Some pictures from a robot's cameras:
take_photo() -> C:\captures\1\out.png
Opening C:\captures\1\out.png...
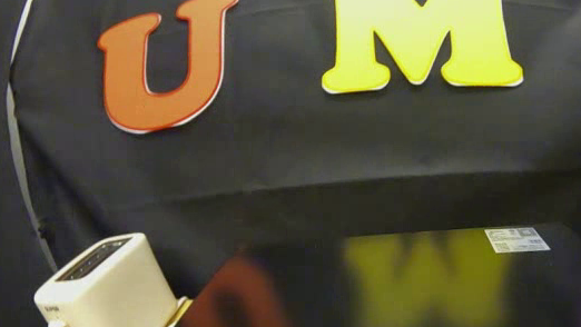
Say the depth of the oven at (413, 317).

~15.6 cm

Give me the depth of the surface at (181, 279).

~62.1 cm

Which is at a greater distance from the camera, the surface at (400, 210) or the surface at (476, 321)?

The surface at (400, 210)

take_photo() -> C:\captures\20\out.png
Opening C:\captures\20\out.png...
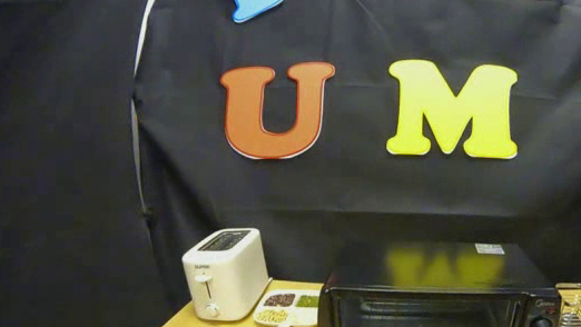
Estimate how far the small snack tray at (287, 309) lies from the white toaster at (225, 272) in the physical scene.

~14.8 cm

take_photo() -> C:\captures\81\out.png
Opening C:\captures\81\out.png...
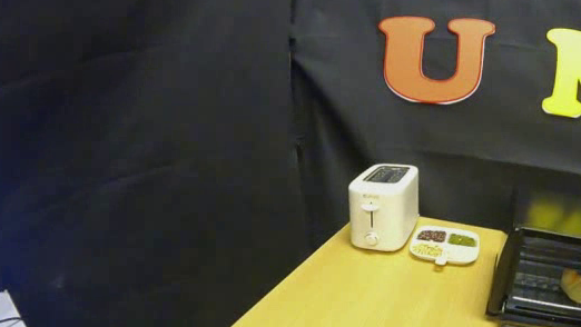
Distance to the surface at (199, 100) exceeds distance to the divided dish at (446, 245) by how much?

~12.0 cm

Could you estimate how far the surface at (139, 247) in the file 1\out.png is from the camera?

~49.1 cm

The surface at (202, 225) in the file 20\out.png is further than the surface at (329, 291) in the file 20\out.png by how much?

~54.7 cm

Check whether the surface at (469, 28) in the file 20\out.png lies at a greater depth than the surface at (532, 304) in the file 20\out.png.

Yep

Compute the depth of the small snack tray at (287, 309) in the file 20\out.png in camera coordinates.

~63.8 cm

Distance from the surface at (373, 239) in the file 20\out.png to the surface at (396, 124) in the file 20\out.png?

~33.0 cm

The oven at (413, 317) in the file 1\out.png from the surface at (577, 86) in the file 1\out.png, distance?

~56.4 cm

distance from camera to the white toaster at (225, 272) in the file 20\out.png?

~62.4 cm

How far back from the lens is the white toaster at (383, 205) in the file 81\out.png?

~64.5 cm

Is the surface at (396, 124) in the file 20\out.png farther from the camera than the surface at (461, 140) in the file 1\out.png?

Yep

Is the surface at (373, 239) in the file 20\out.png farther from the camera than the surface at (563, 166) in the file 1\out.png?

Yep

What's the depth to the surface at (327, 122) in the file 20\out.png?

~88.2 cm

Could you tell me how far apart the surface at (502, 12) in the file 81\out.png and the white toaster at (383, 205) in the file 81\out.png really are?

~64.8 cm

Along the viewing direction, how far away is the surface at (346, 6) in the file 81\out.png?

~89.3 cm

